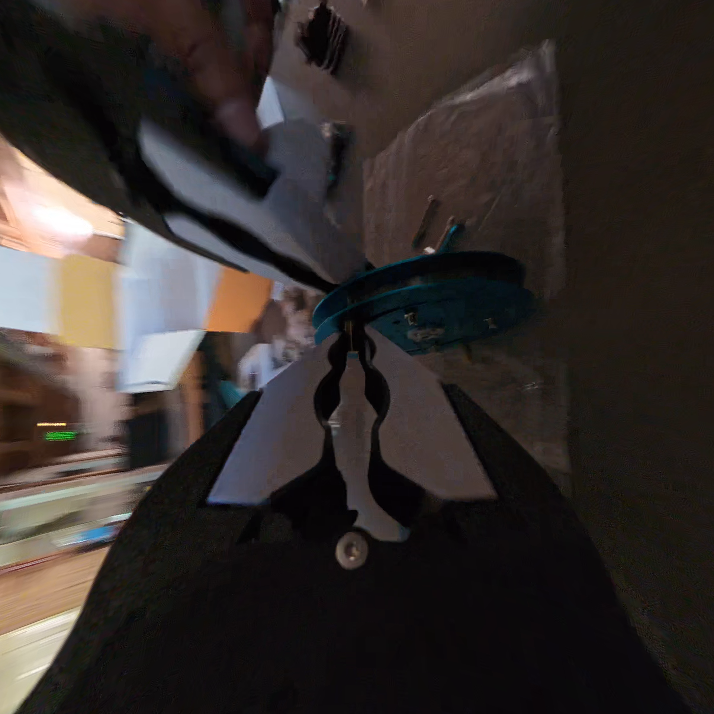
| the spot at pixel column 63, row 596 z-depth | 175 cm. |
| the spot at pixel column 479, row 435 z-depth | 8 cm. |
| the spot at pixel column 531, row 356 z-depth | 18 cm. |
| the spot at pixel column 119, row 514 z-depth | 345 cm. |
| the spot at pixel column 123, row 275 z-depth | 78 cm. |
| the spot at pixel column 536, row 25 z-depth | 18 cm. |
